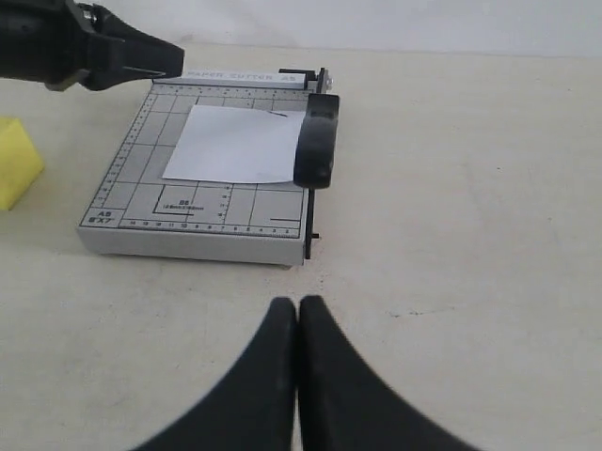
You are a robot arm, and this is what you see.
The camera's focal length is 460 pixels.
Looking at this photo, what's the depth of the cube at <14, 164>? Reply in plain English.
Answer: Its depth is about 16.5 inches.
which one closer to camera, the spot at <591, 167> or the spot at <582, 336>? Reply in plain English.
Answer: That's the spot at <582, 336>.
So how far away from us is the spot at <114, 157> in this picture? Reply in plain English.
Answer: Depth: 16.5 inches.
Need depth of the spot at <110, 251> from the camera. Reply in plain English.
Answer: It's about 14.9 inches away.
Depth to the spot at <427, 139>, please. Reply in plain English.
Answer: Its depth is about 19.4 inches.
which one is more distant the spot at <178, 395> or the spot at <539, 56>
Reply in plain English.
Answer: Looks like the spot at <539, 56>.
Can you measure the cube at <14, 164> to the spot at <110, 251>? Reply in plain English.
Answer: It's about 5.2 inches.
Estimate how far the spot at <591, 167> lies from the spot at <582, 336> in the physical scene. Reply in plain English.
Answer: Around 7.9 inches.
